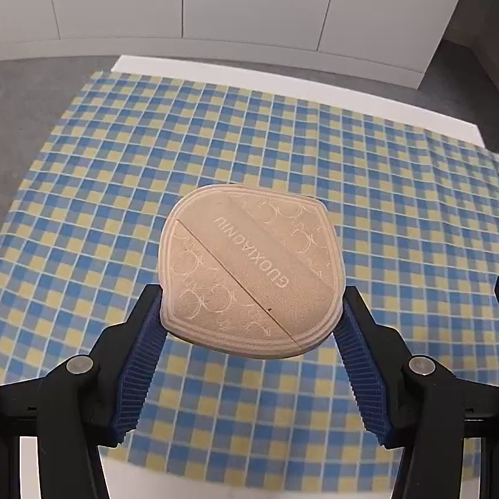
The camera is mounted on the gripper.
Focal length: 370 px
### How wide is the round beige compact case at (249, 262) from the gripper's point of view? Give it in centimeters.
6.2 cm

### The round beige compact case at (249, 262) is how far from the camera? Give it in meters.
The camera is 0.117 m from the round beige compact case at (249, 262).

